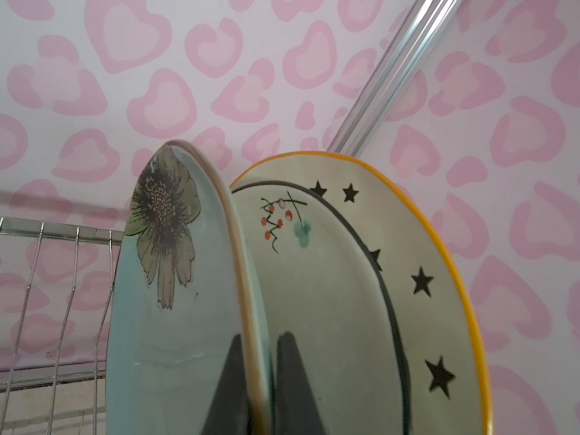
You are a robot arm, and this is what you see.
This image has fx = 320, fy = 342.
Q: how far are the fingertips from the cream plate at (428, 294)? Answer in centimetres. No need to be exact.
Answer: about 9 centimetres
